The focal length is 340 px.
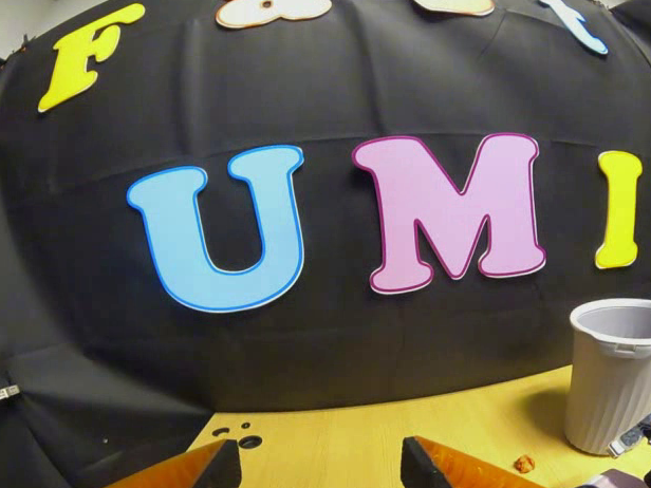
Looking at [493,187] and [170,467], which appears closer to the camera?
[170,467]

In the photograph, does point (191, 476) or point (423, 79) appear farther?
point (423, 79)

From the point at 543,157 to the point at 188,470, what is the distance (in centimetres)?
61.9

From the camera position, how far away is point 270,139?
45.2 cm

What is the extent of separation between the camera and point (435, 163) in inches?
18.17

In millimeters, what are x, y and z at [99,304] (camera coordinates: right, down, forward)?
(-397, 107, 490)

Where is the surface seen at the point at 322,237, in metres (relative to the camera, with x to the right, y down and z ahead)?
(-0.004, -0.012, 0.487)

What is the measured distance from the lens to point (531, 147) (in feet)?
1.509

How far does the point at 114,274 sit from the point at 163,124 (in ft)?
0.935

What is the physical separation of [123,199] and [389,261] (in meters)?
0.425

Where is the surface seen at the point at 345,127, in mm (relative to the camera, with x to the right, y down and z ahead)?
(28, -188, 450)

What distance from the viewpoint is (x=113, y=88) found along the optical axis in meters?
0.427

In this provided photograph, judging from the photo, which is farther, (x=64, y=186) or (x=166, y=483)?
(x=64, y=186)

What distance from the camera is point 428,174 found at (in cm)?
46.5

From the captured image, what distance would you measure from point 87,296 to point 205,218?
285mm

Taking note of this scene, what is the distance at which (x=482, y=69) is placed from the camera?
43.3cm

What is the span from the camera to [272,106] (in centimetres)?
44.2

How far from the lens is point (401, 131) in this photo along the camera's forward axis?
45.2 centimetres

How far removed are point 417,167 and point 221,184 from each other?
0.280 m

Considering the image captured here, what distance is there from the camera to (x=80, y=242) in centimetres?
46.7

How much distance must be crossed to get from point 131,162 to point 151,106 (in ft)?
0.345
